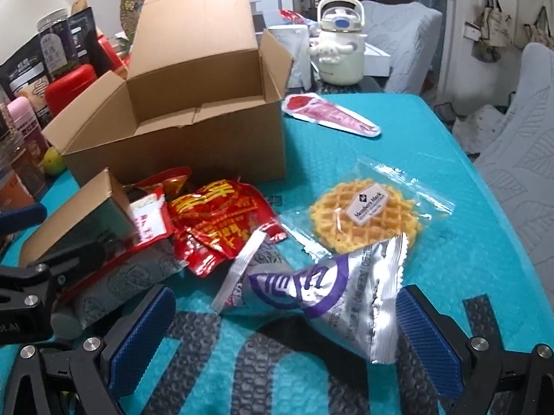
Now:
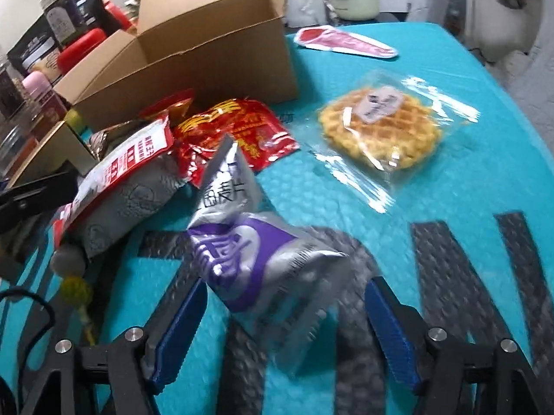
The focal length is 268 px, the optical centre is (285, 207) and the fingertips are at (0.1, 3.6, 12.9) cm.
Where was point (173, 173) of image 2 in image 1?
[170, 255]
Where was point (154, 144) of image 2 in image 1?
[152, 227]
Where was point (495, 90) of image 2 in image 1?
[470, 173]
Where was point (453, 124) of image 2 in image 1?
[432, 218]
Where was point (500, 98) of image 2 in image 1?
[475, 182]
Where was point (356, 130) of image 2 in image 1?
[348, 232]
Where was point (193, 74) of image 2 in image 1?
[188, 148]
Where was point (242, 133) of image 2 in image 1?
[235, 219]
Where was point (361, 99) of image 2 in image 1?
[351, 197]
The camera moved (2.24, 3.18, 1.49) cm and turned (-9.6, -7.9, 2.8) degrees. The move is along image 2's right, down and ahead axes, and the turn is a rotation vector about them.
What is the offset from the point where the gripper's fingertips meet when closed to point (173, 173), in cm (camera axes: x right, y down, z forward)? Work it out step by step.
In image 1: (170, 255)
Lens distortion: small
Corrected for the turn = (170, 255) rotated by (9.6, 7.9, -2.8) degrees = (214, 213)
Parallax in x = 214 - 173 = 41 px
Pixels from centre = 214 - 285 = -71 px
Depth = (focal length × move right - pixels from centre × move ahead) / parallax = (268 × 2.24 - (-71) × 1.49) / 41 = (600.32 - (-105.79)) / 41 = 706.11 / 41 = 17.2 cm
Right of the camera ≈ -7.7 cm
Down from the camera ≈ -2.3 cm
Offset = (right, down, depth) - fingertips = (-7.7, -2.3, 17.2) - (0.1, 3.6, 12.9) = (-7.8, -5.9, 4.3) cm
Would the fingertips close on that exact spot? no
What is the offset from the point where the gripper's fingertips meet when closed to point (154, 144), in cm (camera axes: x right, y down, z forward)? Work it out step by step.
In image 1: (152, 227)
Lens distortion: too large to triangulate
Depth by eye ≈ 16.3 cm
Right of the camera ≈ -8.9 cm
Down from the camera ≈ -4.2 cm
Offset = (right, down, depth) - fingertips = (-8.9, -4.2, 16.3) - (0.1, 3.6, 12.9) = (-9.0, -7.8, 3.4) cm
Would the fingertips close on that exact spot? no
